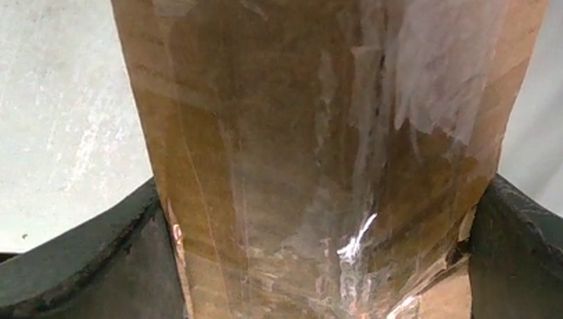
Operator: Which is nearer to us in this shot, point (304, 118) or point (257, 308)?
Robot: Point (304, 118).
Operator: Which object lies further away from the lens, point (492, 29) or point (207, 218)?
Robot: Point (207, 218).
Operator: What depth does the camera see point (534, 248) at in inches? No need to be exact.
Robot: Approximately 4 in.
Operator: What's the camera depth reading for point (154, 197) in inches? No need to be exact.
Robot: Approximately 5 in.
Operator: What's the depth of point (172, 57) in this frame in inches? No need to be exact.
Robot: Approximately 4 in.
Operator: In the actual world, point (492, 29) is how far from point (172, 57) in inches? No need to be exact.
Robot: Approximately 2 in.
